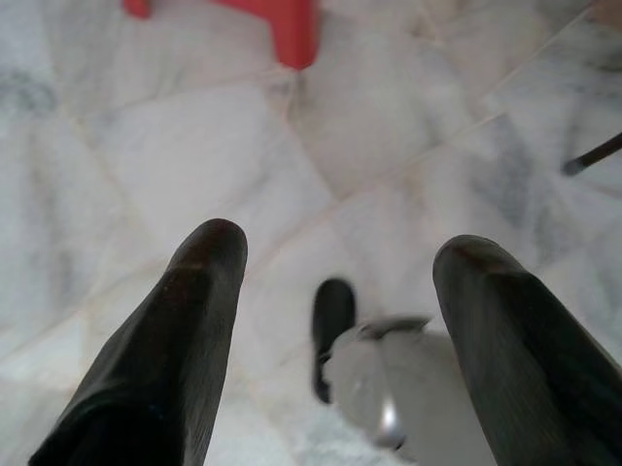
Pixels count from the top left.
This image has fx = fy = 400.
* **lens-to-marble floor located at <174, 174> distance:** 65.6 centimeters
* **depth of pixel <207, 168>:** 65.8 centimeters
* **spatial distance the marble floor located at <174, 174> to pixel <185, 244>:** 60.6 centimeters
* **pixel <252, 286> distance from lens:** 64.3 centimeters
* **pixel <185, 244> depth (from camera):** 9.2 centimeters
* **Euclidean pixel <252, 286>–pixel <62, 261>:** 31.0 centimeters
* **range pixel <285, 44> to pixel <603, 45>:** 67.3 centimeters
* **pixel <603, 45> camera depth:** 81.0 centimeters
